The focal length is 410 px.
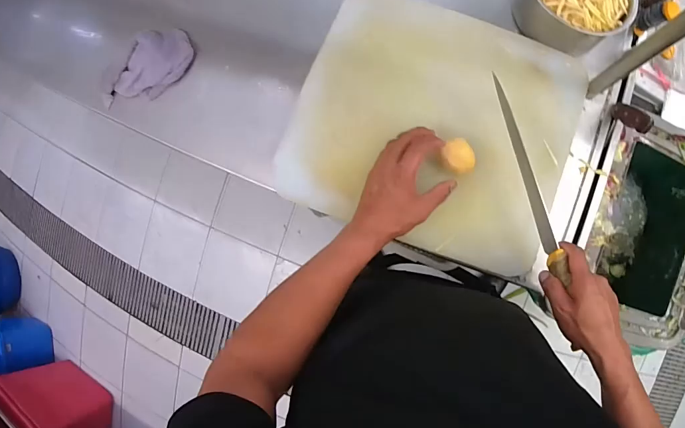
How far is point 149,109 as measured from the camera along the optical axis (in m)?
0.668

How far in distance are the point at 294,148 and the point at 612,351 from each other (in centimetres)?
49.0

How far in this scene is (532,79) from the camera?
51.6cm

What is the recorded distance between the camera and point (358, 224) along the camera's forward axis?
0.500 meters

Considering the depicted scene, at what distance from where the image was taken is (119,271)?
163.9 cm

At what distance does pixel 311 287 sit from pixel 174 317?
58.20 inches

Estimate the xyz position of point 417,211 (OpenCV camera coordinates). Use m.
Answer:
(0.091, -0.003, 0.492)

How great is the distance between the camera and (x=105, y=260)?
5.391 ft

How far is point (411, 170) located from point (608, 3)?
0.378 meters

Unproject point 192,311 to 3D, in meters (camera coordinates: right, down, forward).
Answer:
(-0.698, 0.423, 1.731)

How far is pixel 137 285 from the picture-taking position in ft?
5.427

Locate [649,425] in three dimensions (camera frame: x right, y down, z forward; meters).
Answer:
(0.320, 0.246, 0.314)

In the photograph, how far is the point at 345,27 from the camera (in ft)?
1.832

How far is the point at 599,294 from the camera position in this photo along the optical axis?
384mm

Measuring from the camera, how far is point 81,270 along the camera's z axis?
1664 mm
